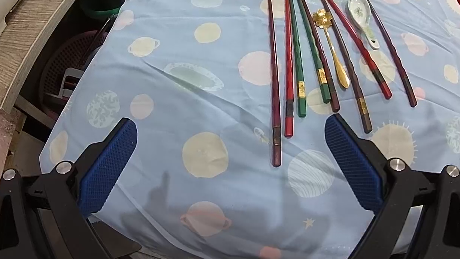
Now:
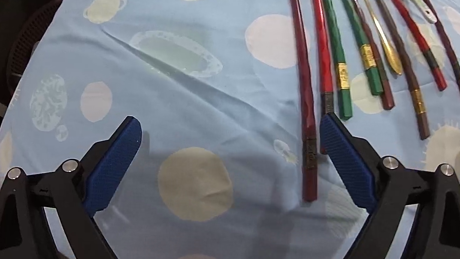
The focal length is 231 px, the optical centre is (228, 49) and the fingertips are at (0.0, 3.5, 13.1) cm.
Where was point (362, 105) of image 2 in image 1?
[316, 108]
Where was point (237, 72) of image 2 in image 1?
[232, 88]
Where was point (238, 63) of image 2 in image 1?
[233, 82]
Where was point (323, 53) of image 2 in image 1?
[289, 75]
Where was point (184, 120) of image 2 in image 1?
[199, 116]
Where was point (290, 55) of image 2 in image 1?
[267, 77]
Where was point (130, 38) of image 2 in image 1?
[164, 67]
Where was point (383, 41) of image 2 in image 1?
[337, 65]
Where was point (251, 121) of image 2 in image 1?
[241, 116]
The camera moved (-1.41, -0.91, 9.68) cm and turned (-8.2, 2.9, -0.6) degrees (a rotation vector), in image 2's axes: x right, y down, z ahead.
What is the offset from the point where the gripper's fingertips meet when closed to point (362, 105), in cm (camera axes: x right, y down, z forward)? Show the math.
Same point in image 1: (316, 108)
Lens distortion: too large to triangulate
Depth by eye: about 13.8 cm
Right of the camera: about 9.3 cm
Down from the camera: about 3.9 cm
Offset = (right, down, depth) - fingertips = (9.3, 3.9, 13.8) - (0.0, 3.5, 13.1) = (9.3, 0.4, 0.7) cm
Would closing now pinch that exact spot? no
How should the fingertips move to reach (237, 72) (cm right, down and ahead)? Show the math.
Same point in image 1: (232, 88)
Lens distortion: small
With the camera's turn undone = (232, 88) rotated by (8.2, -2.9, 0.6) degrees = (220, 55)
Parallax in x = 220 - 237 = -17 px
Pixels from centre = 220 - 228 = -8 px
Depth = (focal length * move right - pixels from centre * move ahead) / parallax = (231 * (-1.41) - (-8) * 9.68) / (-17) = (-325.71 - (-77.44)) / (-17) = -248.27 / (-17) = 14.6 cm
Right of the camera = (x - centre x) * depth / focal length = (237 - 228) * 14.6 / 231 = 0.6 cm
Down from the camera = (y - centre y) * depth / focal length = (72 - 49) * 14.6 / 231 = 1.5 cm
Offset = (right, down, depth) - fingertips = (0.6, 1.5, 14.6) - (0.0, 3.5, 13.1) = (0.6, -2.0, 1.5) cm
Would closing now pinch that exact spot? no
